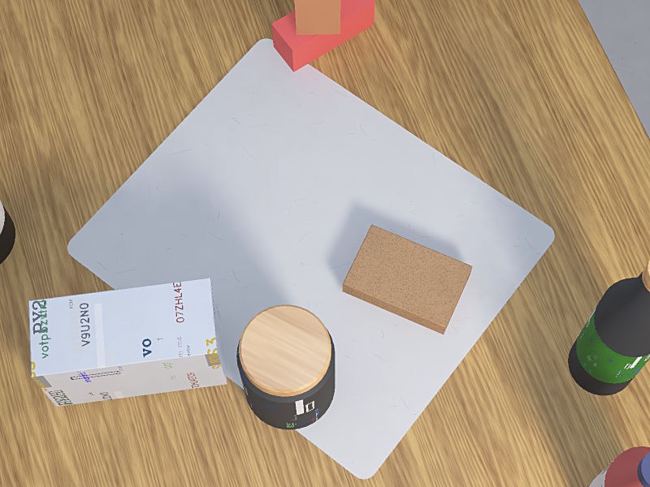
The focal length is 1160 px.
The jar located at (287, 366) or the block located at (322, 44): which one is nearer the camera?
The jar
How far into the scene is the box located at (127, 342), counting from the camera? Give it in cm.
95.9 cm
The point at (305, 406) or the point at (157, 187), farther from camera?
The point at (157, 187)
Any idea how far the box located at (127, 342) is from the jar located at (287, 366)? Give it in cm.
13.8 cm
